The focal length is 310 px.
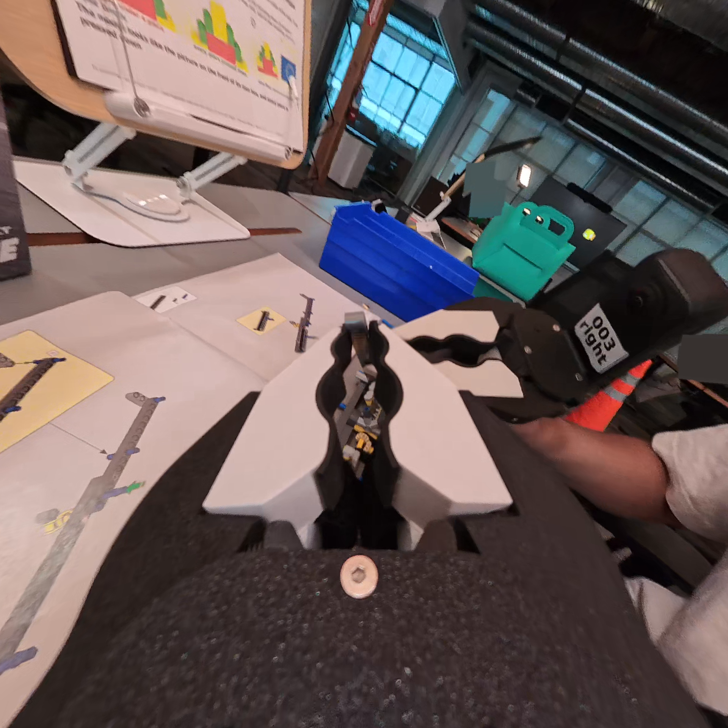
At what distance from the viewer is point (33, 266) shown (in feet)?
0.833

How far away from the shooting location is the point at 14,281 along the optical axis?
235 mm

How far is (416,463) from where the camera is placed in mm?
73

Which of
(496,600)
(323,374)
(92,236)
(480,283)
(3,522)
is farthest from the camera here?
(480,283)

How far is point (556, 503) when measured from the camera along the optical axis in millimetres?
65

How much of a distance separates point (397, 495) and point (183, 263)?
15.21 inches

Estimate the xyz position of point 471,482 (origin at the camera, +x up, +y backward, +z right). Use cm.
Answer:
(-2.7, -6.9, 2.4)

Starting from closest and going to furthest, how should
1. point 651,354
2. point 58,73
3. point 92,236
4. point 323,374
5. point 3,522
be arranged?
1. point 323,374
2. point 3,522
3. point 651,354
4. point 58,73
5. point 92,236

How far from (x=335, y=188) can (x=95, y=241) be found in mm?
5058

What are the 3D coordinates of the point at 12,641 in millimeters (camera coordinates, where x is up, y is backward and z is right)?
(-108, -119, -137)

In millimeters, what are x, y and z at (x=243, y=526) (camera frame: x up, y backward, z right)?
(-32, -60, -24)

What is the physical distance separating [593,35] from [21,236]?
6014 mm

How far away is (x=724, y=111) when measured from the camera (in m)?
3.443

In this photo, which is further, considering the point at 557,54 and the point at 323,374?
the point at 557,54

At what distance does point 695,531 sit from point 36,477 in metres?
0.587

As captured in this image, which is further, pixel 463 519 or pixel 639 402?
pixel 639 402

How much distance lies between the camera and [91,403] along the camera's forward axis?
0.190 meters

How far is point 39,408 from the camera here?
0.579 feet

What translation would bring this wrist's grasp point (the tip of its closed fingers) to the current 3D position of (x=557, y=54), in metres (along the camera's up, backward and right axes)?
(4.075, -3.881, 2.562)

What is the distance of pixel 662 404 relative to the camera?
3656 mm

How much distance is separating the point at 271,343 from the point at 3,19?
262mm

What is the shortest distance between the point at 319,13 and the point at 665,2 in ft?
10.205

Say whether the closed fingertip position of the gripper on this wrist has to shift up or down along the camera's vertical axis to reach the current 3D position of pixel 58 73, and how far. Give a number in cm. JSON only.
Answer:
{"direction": "up", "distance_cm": 19.0}

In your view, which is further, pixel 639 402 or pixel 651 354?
pixel 639 402

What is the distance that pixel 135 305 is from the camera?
255mm

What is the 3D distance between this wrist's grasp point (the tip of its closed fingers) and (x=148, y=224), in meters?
0.376

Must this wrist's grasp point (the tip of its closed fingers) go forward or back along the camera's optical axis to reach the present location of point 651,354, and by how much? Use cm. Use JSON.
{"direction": "forward", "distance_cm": 2.4}
